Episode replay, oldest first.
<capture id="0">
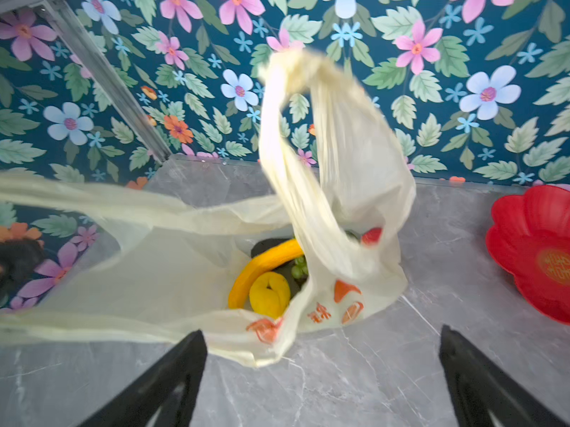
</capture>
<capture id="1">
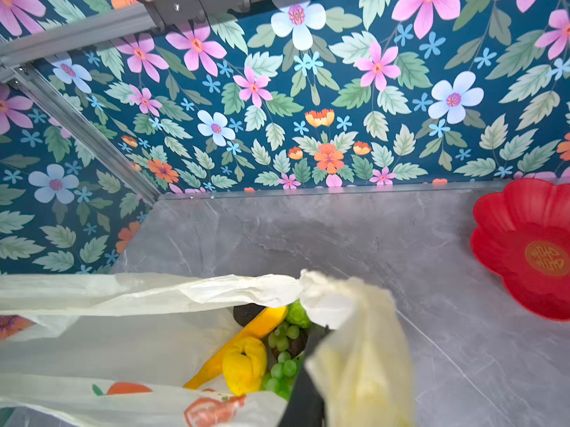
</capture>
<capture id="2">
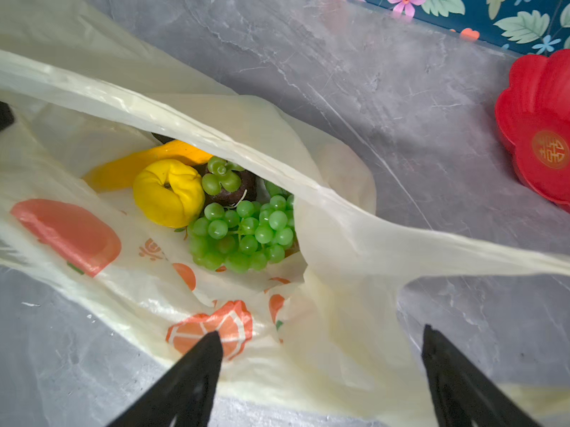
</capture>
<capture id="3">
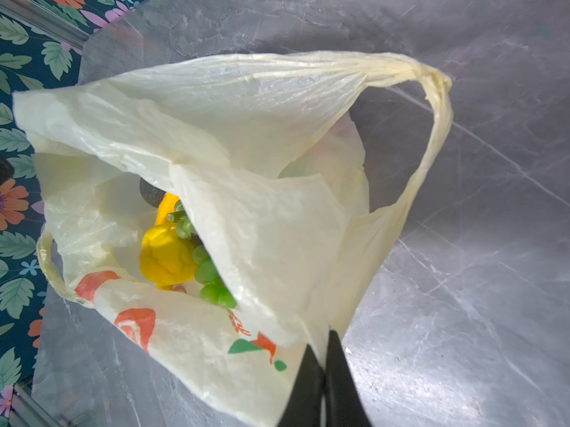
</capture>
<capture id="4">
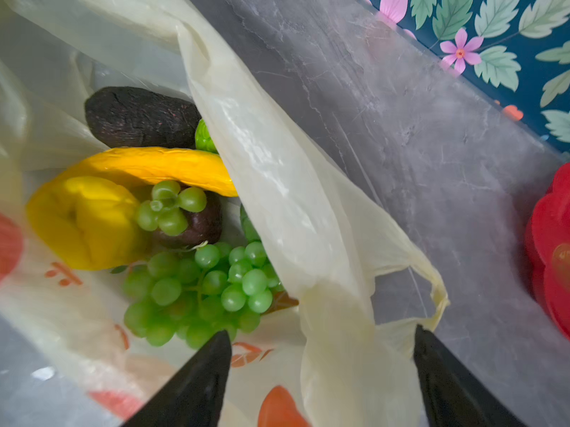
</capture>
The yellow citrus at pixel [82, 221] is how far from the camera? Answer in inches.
7.5 in
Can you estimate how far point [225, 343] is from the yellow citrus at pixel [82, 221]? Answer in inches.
6.2 in
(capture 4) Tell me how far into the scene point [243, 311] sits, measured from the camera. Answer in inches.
7.7 in
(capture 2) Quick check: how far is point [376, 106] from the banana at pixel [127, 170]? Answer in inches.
12.7 in
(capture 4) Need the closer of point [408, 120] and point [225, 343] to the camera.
point [225, 343]
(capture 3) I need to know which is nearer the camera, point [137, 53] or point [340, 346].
point [340, 346]
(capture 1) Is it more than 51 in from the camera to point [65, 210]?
no
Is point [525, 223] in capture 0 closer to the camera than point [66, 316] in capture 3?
yes
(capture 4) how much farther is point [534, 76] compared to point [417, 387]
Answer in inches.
6.3 in
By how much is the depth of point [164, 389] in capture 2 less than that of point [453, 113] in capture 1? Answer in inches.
13.0 in
